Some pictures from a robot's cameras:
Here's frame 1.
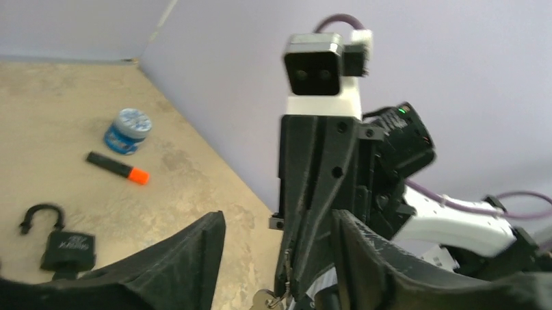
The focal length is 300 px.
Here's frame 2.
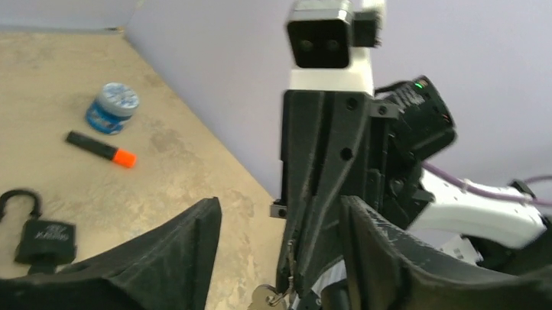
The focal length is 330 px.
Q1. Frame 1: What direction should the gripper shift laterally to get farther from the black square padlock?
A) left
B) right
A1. B) right

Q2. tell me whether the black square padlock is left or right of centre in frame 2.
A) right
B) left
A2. B) left

